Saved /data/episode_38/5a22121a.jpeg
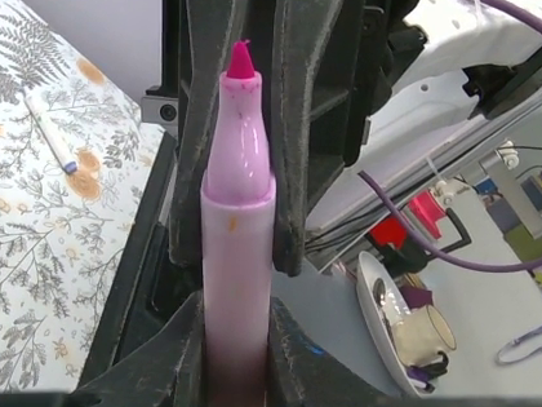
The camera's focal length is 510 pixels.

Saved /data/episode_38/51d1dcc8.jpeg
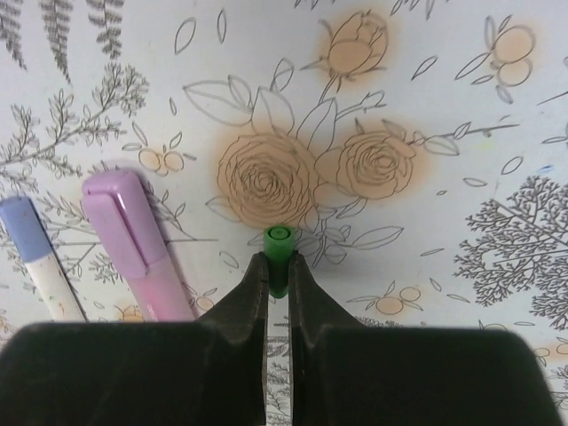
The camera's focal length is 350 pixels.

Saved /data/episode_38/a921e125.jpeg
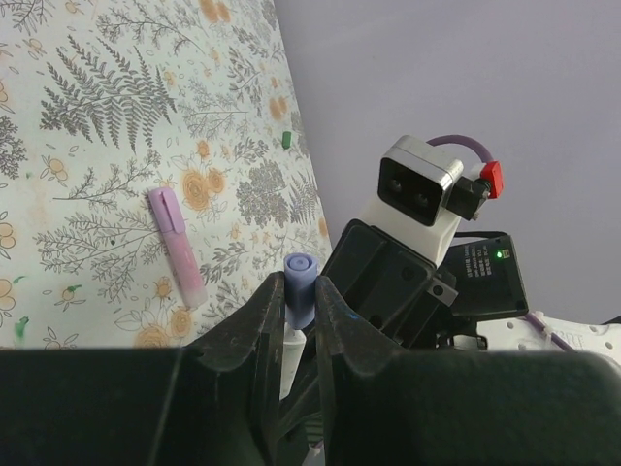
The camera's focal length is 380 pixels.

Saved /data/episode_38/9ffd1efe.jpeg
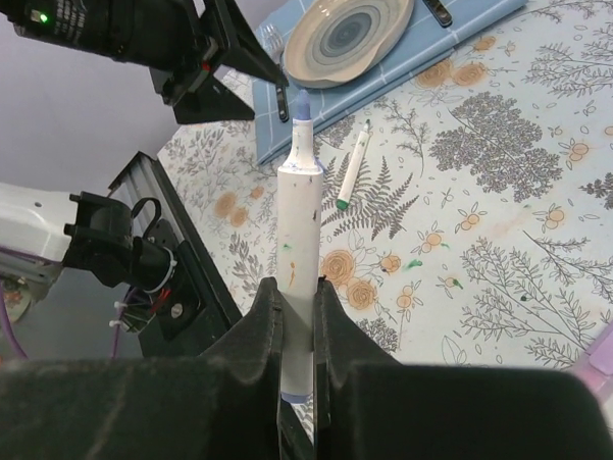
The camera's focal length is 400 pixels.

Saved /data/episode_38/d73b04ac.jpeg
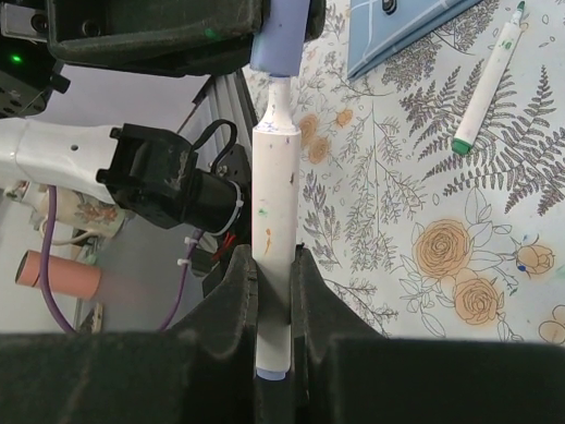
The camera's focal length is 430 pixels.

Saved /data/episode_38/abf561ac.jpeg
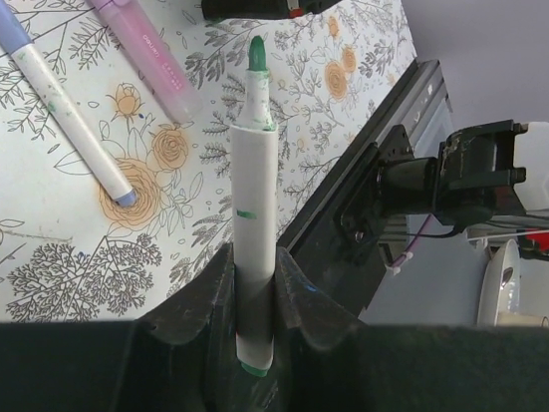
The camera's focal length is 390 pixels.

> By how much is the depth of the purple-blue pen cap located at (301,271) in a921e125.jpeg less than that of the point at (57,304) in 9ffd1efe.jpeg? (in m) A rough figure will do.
0.57 metres
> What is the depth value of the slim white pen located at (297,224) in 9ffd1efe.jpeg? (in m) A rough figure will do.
approximately 0.12 metres
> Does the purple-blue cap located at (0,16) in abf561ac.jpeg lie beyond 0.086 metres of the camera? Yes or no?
yes
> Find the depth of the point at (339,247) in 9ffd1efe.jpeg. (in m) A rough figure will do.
approximately 0.41 metres
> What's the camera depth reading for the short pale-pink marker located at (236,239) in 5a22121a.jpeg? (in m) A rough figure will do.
approximately 0.09 metres
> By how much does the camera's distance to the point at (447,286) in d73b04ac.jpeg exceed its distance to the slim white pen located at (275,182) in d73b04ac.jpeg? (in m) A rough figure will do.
approximately 0.15 metres
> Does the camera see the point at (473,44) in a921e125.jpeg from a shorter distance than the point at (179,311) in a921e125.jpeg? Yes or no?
no
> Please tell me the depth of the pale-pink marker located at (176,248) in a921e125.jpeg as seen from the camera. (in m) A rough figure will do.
approximately 0.35 metres
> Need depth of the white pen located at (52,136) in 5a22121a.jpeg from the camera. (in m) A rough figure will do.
approximately 0.50 metres
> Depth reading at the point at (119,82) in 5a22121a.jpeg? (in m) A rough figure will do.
approximately 0.73 metres
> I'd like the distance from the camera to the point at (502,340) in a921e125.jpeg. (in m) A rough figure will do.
approximately 0.35 metres
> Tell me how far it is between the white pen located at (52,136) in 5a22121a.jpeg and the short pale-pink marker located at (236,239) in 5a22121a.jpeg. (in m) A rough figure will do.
approximately 0.46 metres
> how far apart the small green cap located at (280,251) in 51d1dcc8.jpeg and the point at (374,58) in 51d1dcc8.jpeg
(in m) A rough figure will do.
approximately 0.08 metres
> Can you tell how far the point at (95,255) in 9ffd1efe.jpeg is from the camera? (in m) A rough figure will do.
approximately 0.44 metres
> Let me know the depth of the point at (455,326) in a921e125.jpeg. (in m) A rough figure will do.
approximately 0.31 metres
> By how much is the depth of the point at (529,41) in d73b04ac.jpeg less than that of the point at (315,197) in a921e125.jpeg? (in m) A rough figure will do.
0.46 metres
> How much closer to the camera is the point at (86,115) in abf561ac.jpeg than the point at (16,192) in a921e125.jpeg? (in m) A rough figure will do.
0.04 metres
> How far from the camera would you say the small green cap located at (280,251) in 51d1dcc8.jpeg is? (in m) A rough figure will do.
approximately 0.14 metres
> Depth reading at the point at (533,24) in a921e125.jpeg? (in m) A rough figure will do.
approximately 0.61 metres
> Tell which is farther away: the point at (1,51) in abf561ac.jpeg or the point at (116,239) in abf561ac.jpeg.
the point at (116,239) in abf561ac.jpeg
